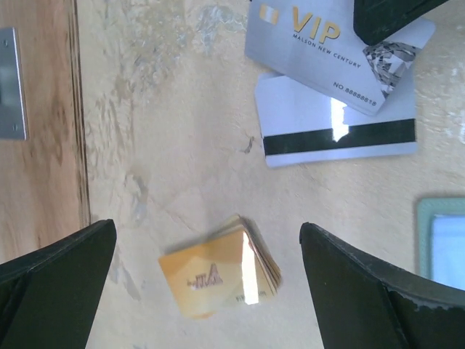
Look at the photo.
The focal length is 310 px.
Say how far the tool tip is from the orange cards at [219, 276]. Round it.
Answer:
4 in
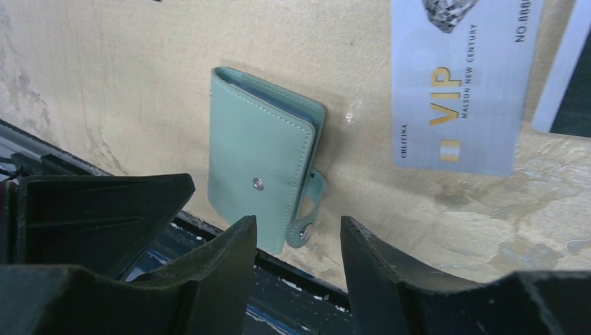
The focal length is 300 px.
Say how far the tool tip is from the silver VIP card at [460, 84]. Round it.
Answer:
4 in
